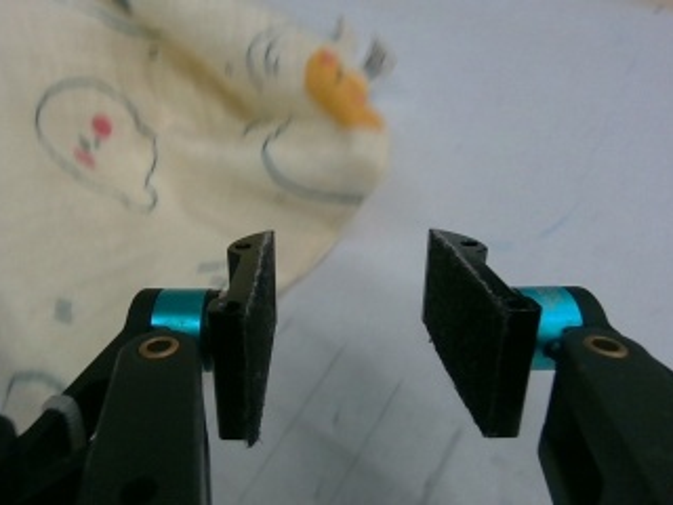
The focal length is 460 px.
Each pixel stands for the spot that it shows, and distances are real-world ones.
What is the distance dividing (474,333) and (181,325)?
0.051m

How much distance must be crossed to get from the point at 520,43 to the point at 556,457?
0.218 metres

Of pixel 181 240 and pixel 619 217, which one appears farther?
pixel 619 217

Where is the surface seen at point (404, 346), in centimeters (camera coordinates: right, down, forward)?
(2.0, 2.8, 14.0)

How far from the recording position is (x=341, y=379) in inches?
5.27

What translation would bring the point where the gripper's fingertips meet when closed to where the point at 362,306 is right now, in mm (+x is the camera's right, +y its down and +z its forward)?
(7, 11, 35)

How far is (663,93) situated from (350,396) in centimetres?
19.6

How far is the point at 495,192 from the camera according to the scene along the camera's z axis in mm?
176

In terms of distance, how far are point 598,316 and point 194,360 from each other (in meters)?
0.066

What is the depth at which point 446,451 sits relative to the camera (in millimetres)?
123

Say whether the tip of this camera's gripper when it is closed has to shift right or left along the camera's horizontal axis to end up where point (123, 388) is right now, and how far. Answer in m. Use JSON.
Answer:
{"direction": "left", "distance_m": 0.027}

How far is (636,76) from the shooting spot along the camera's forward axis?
8.58 inches

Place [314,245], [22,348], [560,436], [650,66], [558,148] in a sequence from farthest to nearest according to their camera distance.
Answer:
[650,66]
[558,148]
[314,245]
[22,348]
[560,436]

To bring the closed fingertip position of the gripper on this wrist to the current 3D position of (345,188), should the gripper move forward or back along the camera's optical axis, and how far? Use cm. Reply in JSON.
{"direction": "forward", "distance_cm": 2.6}

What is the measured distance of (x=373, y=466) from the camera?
0.121 meters

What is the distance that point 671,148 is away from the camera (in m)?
0.191

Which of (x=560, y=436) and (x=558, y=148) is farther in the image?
(x=558, y=148)

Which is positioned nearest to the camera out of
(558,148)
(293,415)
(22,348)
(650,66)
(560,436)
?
(560,436)

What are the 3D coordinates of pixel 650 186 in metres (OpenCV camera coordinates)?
(0.118, -0.025, 0.179)

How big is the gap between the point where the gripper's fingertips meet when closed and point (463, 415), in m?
0.054

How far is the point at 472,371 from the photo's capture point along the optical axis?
85mm

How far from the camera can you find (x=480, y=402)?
82 mm

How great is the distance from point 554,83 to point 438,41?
0.060m

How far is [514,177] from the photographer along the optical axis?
181 mm

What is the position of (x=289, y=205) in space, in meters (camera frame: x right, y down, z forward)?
(-0.015, -0.015, 0.145)
